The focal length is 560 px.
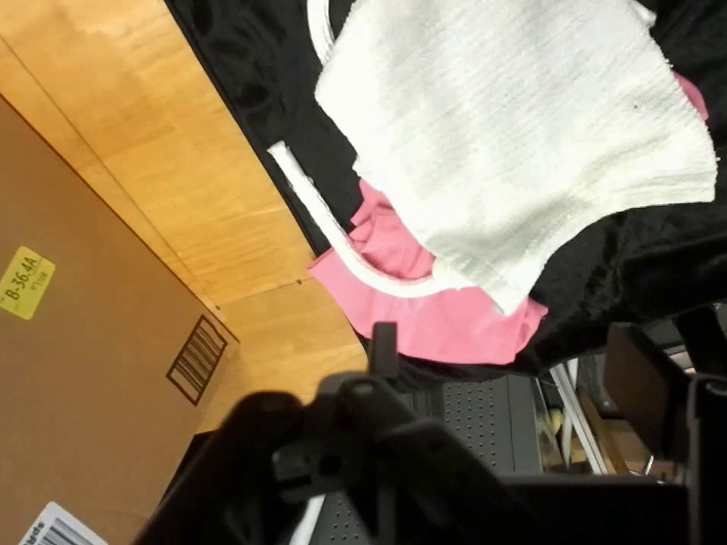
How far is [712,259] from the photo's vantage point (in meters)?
0.389

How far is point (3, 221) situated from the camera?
1.266 feet

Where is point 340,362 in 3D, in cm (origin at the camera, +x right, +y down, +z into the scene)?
(-2.1, 8.6, 53.2)

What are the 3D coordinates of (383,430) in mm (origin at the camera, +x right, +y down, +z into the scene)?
(4, 29, 101)

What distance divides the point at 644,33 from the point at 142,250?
1.317 feet

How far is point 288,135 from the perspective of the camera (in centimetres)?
40.1

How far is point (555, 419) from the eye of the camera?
66.80 inches

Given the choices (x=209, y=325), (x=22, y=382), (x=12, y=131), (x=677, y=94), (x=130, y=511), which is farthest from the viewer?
(x=209, y=325)

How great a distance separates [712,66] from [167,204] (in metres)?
0.399

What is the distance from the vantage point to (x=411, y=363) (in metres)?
0.498

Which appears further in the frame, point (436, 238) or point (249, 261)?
point (249, 261)

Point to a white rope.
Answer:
(329, 226)

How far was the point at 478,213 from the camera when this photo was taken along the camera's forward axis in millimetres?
337

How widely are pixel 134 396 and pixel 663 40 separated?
0.426 metres

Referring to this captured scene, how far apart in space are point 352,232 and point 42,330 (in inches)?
8.60

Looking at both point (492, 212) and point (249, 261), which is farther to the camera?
point (249, 261)

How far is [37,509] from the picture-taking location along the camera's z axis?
1.096ft

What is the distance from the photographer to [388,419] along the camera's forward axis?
0.106m
